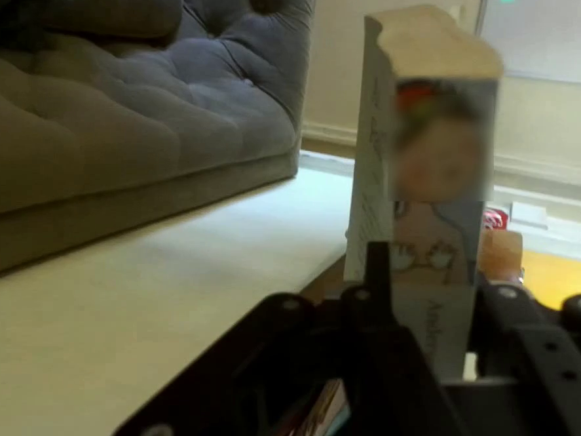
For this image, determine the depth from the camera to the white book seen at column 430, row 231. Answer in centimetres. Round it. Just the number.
12
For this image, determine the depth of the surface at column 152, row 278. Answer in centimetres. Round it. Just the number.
58
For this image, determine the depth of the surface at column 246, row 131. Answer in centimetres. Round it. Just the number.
87
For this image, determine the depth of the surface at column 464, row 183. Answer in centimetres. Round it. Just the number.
11
